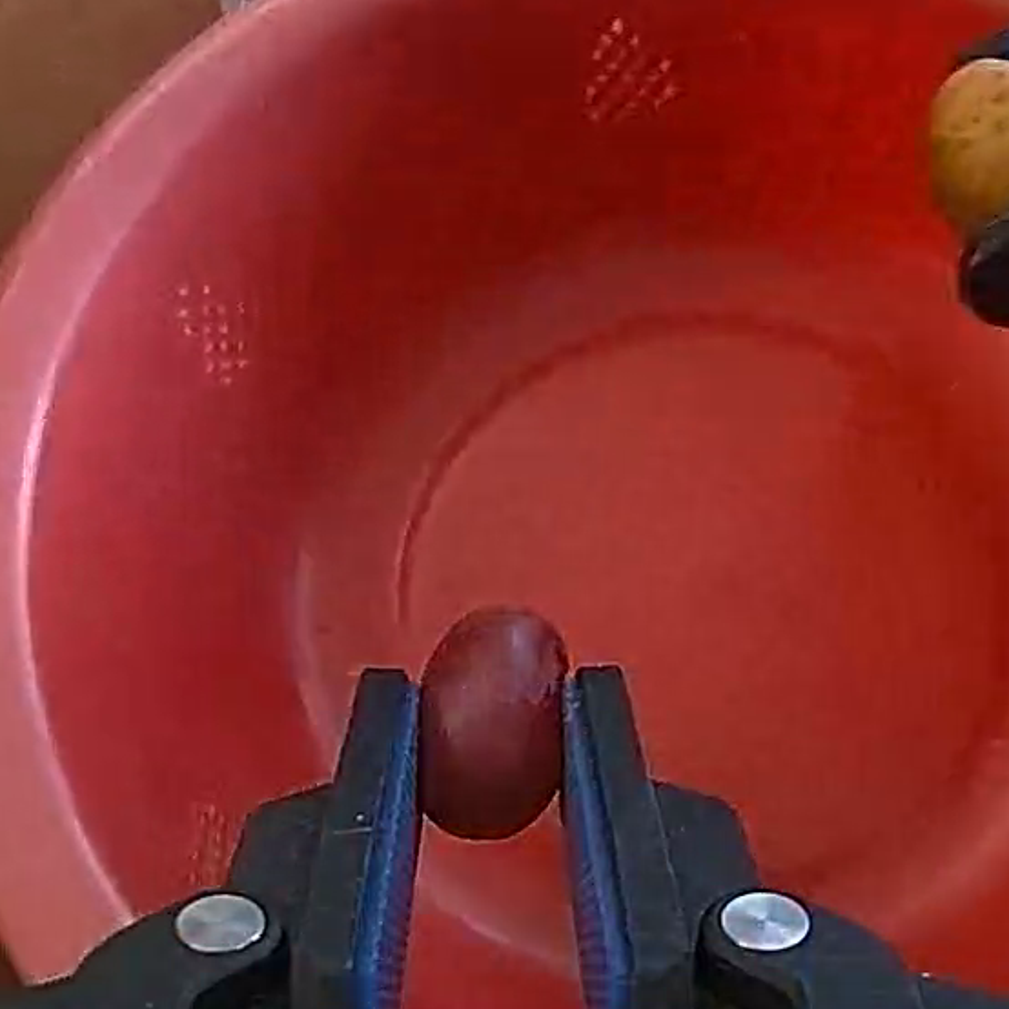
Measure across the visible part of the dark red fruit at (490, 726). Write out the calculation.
True span ≈ 2.6 cm
Opposite edges: (482, 840), (500, 609)
Span in pixels = √((500 − 482)² + (840 − 609)²) = 232 px
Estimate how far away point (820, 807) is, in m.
0.15
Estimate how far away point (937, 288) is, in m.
0.18
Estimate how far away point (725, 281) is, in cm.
19.1
